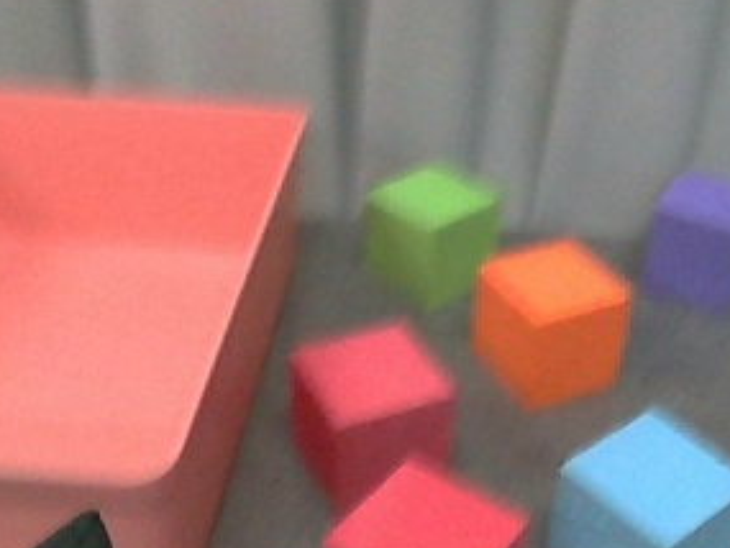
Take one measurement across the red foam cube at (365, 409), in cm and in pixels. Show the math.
Actual size ≈ 8.3 cm
Opposite edges: (294, 441), (446, 373)
Size in the image = √((446 − 294)² + (441 − 373)²) = 167 px
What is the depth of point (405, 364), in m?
0.483
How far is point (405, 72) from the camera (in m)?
0.658
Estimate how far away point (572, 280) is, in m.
0.554
